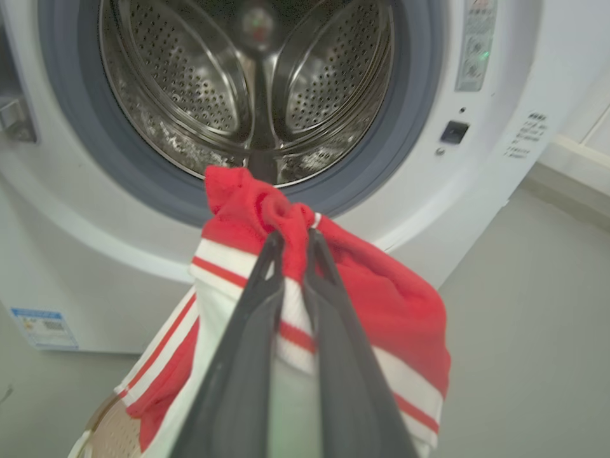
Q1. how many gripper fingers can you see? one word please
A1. two

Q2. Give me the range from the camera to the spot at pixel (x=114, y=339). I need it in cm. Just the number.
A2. 48.7

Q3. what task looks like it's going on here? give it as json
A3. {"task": "loading laundry into or unloading it from an appliance"}

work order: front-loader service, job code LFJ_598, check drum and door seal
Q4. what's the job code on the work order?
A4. the job code is LFJ_598.

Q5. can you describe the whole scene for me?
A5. a gripper with dark fingers is holding a red and white striped piece of fabric in front of an open front-loading washing machine. the shiny metal drum is visible behind it, and the machine stands on a plain grey floor. there's a blue and white sticker low on the machine's left side.

